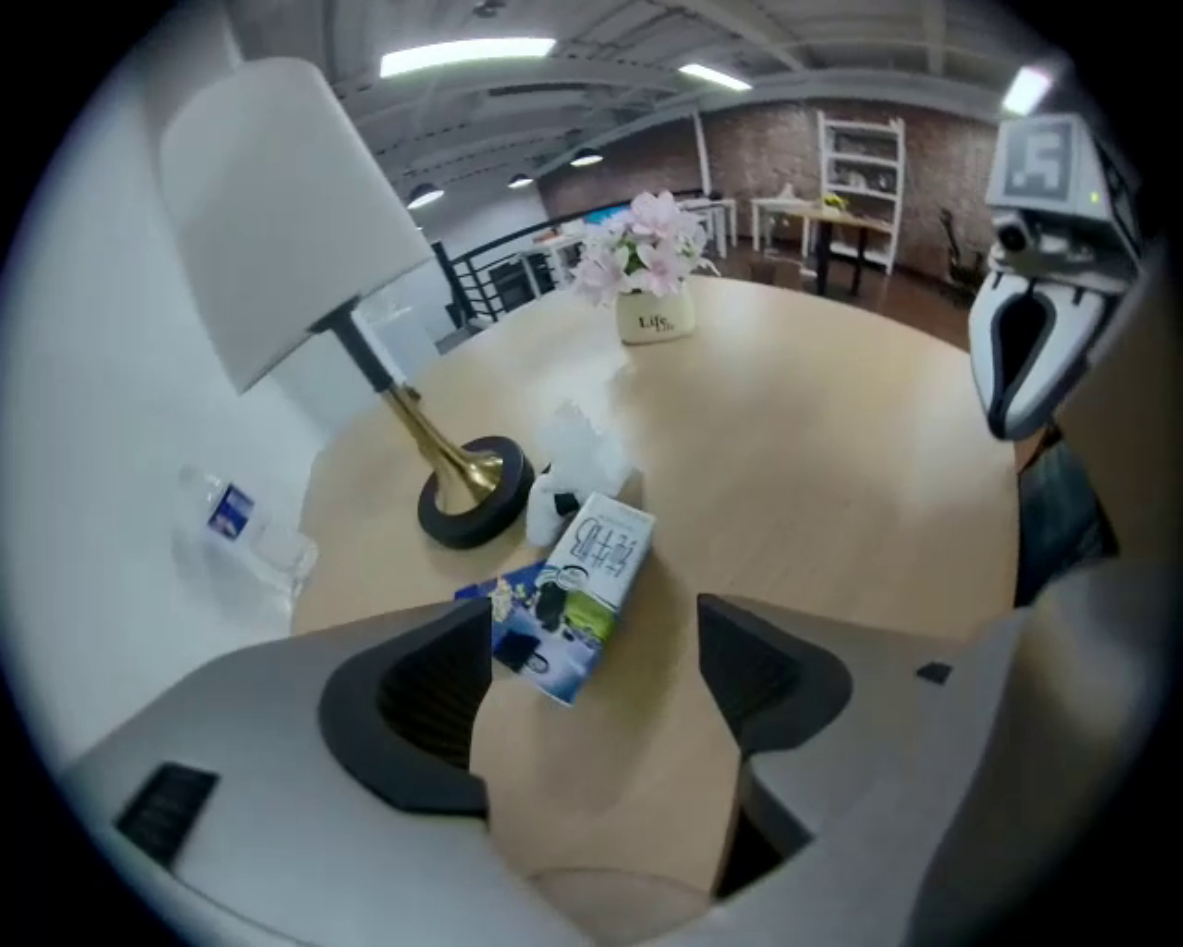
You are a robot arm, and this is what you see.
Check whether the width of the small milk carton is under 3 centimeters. Nope.
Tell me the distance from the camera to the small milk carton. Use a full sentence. The camera sees the small milk carton at a depth of 15.0 centimeters.
